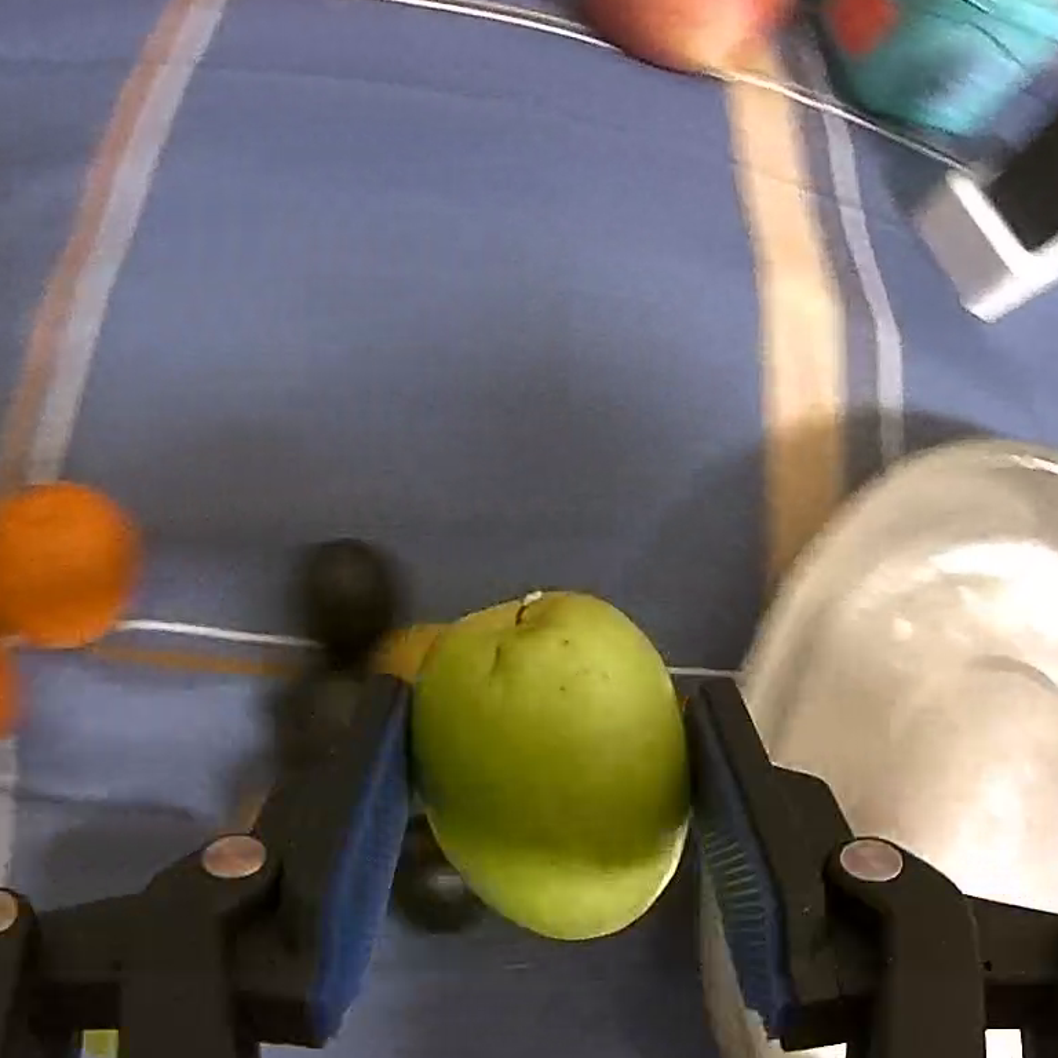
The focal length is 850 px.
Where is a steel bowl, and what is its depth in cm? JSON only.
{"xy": [989, 634], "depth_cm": 23.9}
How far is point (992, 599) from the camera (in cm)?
24.3
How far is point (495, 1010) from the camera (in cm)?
16.7
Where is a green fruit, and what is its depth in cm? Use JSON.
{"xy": [544, 714], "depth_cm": 9.9}
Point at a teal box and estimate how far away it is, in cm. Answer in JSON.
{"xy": [936, 18], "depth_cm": 26.7}
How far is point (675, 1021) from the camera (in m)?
0.176
